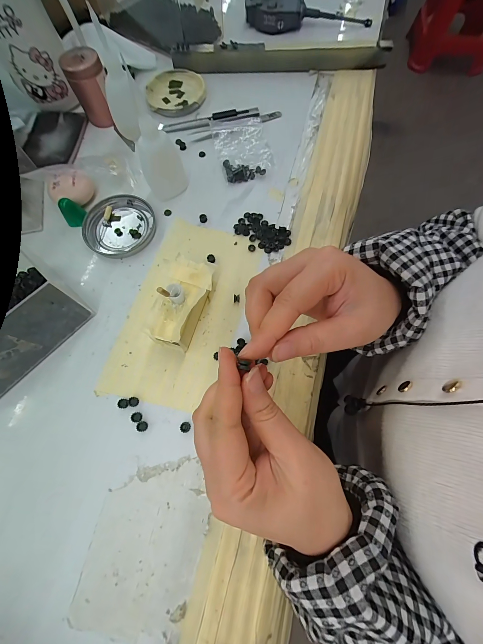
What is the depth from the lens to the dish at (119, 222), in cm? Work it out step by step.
Opposite edges: (81, 227), (156, 227)
Real size across the view ≈ 8.5 cm
Size in the image = 156 − 81 = 75 px
Focal length ≈ 270 px
Depth = focal length × real size ÷ size in the image = 270 × 8.5 ÷ 75 = 30.6 cm
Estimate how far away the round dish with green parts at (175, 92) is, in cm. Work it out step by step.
Opposite edges: (145, 92), (206, 92)
Real size across the view ≈ 8.4 cm
Size in the image = 206 − 145 = 61 px
Depth = focal length × real size ÷ size in the image = 270 × 8.4 ÷ 61 = 37.2 cm
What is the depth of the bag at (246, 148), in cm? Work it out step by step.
Opposite edges: (237, 121), (251, 180)
Real size across the view ≈ 7.6 cm
Size in the image = √((251 − 237)² + (180 − 121)²) = 61 px
Depth = focal length × real size ÷ size in the image = 270 × 7.6 ÷ 61 = 33.6 cm
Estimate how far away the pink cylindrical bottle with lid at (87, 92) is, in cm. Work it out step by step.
Opposite edges: (73, 48), (108, 128)
Real size across the view ≈ 10.9 cm
Size in the image = √((108 − 73)² + (128 − 48)²) = 87 px
Depth = focal length × real size ÷ size in the image = 270 × 10.9 ÷ 87 = 33.8 cm
